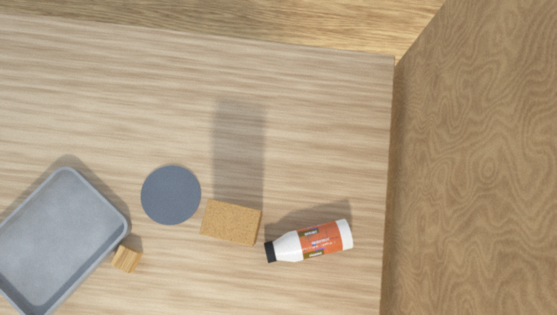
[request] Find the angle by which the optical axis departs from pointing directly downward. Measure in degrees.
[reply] 10
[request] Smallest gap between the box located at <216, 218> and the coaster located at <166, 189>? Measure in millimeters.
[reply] 33
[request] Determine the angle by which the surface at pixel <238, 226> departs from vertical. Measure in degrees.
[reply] 90
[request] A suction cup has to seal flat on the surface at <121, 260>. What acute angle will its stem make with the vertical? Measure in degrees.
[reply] 0
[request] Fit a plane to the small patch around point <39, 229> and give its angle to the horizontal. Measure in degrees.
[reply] 0
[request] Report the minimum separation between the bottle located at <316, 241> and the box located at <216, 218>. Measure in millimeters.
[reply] 11
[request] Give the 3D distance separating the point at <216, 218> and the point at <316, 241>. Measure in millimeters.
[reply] 167
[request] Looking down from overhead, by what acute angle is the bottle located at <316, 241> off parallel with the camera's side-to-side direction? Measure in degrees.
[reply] 13
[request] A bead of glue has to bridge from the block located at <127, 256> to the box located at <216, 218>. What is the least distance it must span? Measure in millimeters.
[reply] 109
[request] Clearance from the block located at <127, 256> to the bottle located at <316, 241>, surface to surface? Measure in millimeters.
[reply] 181
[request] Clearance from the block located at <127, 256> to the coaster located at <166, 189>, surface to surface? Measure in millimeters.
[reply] 48
